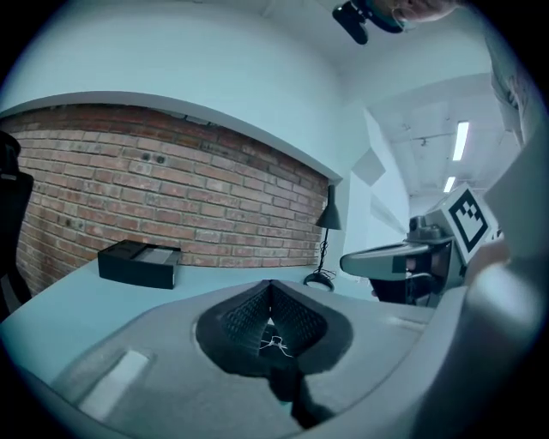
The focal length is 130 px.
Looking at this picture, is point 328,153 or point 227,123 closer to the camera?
point 227,123

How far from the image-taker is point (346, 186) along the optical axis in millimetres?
839

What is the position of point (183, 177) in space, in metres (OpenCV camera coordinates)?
(-0.397, -0.182, 0.490)

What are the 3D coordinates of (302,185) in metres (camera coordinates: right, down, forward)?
(0.196, -0.219, 0.842)

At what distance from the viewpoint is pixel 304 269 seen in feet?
2.592

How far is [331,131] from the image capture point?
2.657 feet

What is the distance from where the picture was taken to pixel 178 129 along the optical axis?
45.4 cm

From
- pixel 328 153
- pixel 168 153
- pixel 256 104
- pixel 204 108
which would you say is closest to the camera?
pixel 204 108

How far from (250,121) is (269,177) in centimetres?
31.0

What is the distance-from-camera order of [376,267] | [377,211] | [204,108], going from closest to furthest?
[376,267] → [204,108] → [377,211]

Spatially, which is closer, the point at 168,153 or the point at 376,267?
the point at 376,267

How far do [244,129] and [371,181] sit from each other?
110.7 cm

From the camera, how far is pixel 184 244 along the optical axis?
503 millimetres

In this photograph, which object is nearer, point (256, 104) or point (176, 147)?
point (176, 147)

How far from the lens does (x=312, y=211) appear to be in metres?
0.902

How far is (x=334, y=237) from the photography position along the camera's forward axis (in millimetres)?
860

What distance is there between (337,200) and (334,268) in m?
0.489

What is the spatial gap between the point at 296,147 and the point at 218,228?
573 millimetres

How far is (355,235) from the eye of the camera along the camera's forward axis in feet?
2.861

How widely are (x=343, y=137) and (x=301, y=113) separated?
43.4 cm

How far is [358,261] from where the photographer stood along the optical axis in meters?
0.129

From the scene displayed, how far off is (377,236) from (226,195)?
2335 millimetres

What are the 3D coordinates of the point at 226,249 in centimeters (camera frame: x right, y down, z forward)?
(-23.0, 15.2, 60.1)
